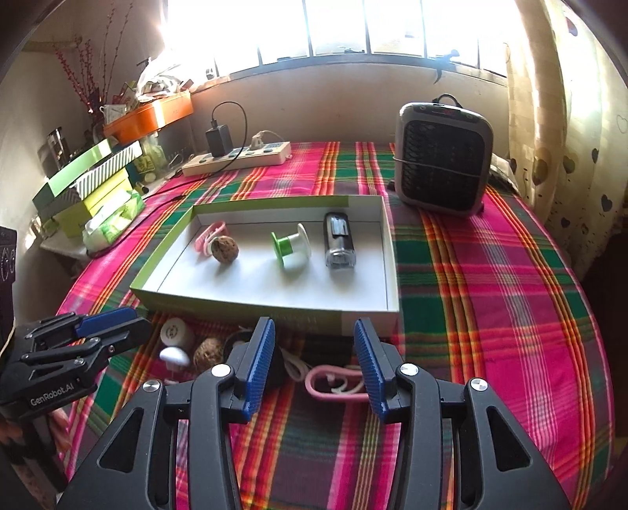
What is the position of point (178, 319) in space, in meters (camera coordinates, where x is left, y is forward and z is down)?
(0.114, 0.179, 0.047)

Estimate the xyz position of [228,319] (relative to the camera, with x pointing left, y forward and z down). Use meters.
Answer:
(0.067, 0.182, 0.045)

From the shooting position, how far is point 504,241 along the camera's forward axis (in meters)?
0.225

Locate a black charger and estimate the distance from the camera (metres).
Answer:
[218,139], 0.438 metres

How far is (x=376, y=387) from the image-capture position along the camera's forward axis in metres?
0.075

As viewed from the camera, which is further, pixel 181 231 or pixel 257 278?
pixel 181 231

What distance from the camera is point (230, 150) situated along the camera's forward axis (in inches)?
18.95

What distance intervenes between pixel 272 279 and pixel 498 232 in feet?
0.911

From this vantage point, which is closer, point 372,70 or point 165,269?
point 165,269

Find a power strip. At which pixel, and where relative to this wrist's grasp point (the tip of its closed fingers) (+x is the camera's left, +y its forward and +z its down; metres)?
(240,155), offset (0.151, 0.321, -0.261)

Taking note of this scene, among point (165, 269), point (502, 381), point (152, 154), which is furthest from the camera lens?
point (152, 154)

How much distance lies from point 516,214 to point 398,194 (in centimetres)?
20.0

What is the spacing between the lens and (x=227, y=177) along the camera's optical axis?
17.14 inches

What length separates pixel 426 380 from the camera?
0.070 meters

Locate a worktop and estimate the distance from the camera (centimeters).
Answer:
(491, 314), 16.6 centimeters

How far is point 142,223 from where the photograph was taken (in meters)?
0.354

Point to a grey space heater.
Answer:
[444, 153]

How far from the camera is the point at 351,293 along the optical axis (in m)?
0.202

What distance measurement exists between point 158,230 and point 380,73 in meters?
0.570

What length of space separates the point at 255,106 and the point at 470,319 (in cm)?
66.3

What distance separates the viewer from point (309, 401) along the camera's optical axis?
14.4 centimetres
